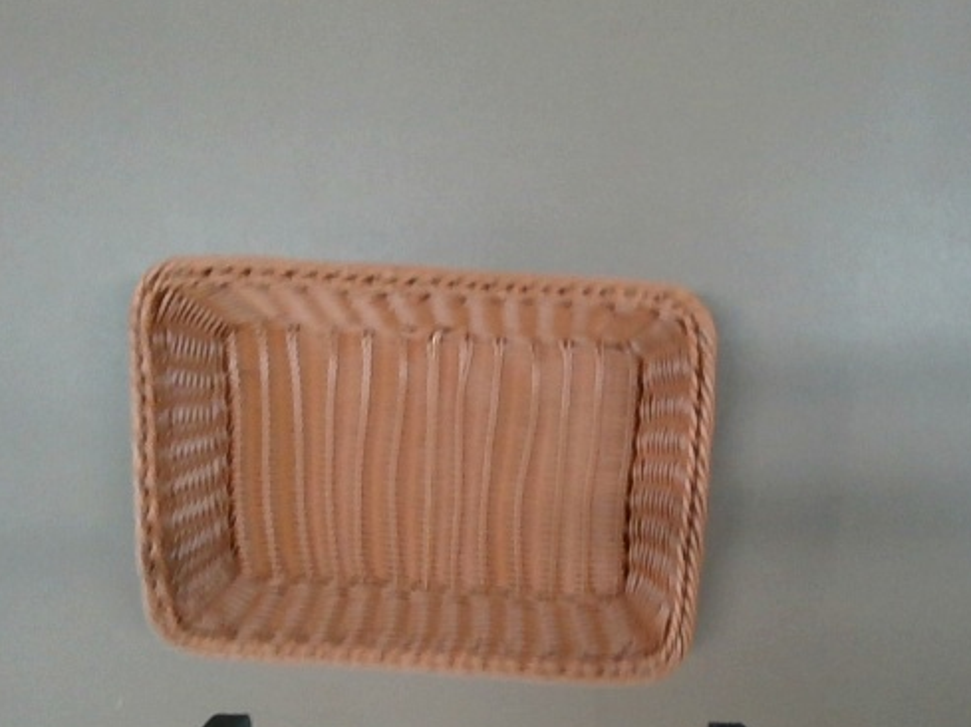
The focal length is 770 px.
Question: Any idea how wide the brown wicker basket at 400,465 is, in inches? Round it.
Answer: Roughly 10 inches

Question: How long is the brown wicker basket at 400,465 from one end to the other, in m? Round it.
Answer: Roughly 0.34 meters

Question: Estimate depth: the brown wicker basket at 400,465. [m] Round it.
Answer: Roughly 0.52 meters

